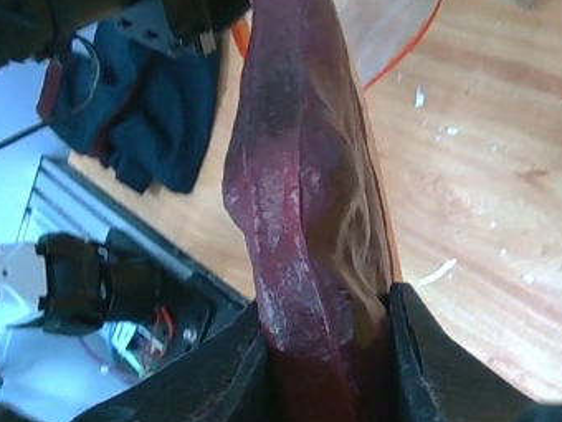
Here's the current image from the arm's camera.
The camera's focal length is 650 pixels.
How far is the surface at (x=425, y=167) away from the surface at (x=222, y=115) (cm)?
About 25.2 cm
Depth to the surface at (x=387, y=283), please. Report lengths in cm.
About 13.0 cm
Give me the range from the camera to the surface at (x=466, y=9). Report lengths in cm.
About 47.7 cm
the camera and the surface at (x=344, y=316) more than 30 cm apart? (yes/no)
No
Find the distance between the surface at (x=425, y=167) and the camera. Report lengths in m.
About 0.490 m
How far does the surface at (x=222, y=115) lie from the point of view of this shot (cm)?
About 66.5 cm
